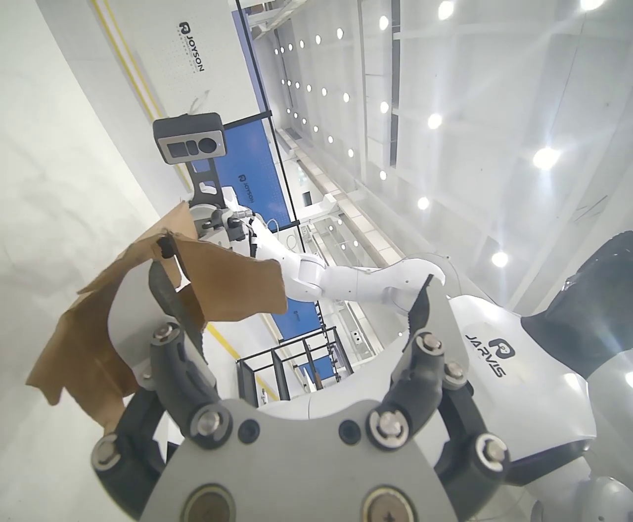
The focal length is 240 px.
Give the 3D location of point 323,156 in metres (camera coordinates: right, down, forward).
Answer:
(0.662, -3.447, 7.444)

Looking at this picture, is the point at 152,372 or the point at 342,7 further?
the point at 342,7

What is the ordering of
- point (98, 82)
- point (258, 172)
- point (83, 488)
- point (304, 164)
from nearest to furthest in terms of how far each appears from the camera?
1. point (83, 488)
2. point (98, 82)
3. point (258, 172)
4. point (304, 164)

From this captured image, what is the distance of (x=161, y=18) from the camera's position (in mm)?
1847

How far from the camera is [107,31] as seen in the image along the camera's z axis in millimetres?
1735

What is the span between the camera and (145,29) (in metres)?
1.874

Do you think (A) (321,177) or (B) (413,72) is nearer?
(B) (413,72)

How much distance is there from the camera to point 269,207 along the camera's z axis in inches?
128.44

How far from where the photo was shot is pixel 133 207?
44.7 centimetres

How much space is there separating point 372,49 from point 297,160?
334.1cm

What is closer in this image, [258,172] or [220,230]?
[220,230]

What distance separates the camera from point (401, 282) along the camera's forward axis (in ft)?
1.803

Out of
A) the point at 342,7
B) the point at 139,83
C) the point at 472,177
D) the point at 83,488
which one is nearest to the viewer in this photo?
the point at 83,488

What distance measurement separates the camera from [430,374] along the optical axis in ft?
0.222

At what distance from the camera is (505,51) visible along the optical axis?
9.021 feet

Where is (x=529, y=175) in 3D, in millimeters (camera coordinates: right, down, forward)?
(3231, -1288, 3150)

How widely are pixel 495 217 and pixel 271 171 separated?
3.721m

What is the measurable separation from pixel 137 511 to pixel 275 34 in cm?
877.6

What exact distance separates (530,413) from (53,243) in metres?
0.627

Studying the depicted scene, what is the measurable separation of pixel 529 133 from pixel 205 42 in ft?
13.335

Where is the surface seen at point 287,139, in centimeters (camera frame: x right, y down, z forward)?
(-48.2, -400.6, 743.7)

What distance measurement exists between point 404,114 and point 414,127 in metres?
0.340

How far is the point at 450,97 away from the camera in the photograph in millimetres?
3651
